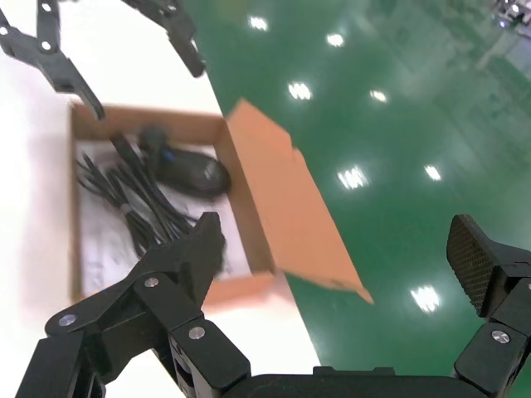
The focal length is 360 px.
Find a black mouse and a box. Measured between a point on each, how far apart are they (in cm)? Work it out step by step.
Black mouse: pixel (187, 170), depth ≈ 42.3 cm
Box: pixel (291, 240), depth ≈ 42.2 cm
Difference across the image ≈ 14.8 cm
Depth difference = 42.3 - 42.2 = 0.1 cm
Total distance = √(difference across the image² + depth difference²) = √(14.8² + 0.1²) = 14.8 cm
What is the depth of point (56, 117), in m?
0.42
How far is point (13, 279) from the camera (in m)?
0.31
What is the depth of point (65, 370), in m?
0.07
